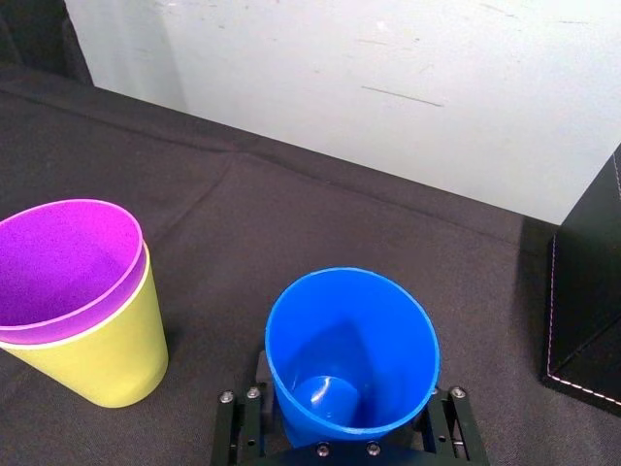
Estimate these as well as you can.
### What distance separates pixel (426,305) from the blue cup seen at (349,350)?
87 millimeters

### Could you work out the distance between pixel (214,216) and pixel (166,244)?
42 millimeters

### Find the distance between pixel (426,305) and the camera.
249 millimeters

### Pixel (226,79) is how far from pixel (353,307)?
614 millimeters

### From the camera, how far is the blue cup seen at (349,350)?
183 millimeters

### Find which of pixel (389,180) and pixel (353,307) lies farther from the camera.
pixel (389,180)

